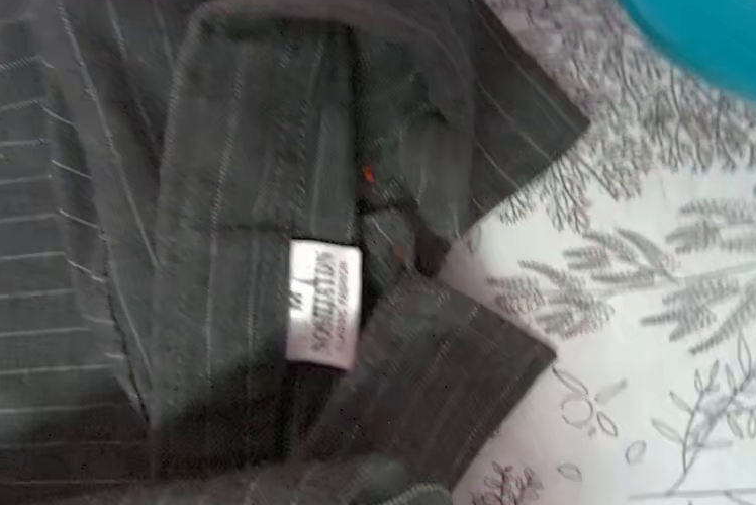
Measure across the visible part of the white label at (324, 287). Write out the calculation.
Actual span ≈ 3.3 cm
Opposite edges: (322, 366), (326, 242)
Span in the image = √((326 − 322)² + (366 − 242)²) = 124 px
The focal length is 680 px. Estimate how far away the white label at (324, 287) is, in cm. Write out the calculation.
Depth = focal length × actual span ÷ span in the image = 680 × 3.3 ÷ 124 = 18.1 cm
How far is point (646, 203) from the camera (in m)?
0.185
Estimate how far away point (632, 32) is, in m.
0.186
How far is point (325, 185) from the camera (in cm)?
19.2
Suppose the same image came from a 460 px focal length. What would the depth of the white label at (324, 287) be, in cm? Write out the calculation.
Depth = focal length × actual span ÷ span in the image = 460 × 3.3 ÷ 124 = 12.2 cm
